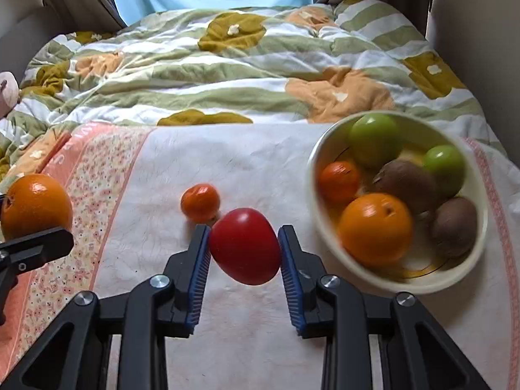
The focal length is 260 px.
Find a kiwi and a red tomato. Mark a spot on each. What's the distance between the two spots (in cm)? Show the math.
Kiwi: pixel (454, 228), depth ≈ 15.6 cm
Red tomato: pixel (243, 243), depth ≈ 10.3 cm
Offset across the image ≈ 17.8 cm
Depth offset = 15.6 - 10.3 = 5.3 cm
Total distance = sqrt(offset across the image^2 + depth offset^2) = sqrt(17.8^2 + 5.3^2) = 18.6 cm
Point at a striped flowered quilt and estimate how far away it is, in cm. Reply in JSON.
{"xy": [317, 63], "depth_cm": 66.1}
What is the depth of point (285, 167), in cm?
26.9
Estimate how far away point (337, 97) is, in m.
0.587
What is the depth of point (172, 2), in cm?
121.1
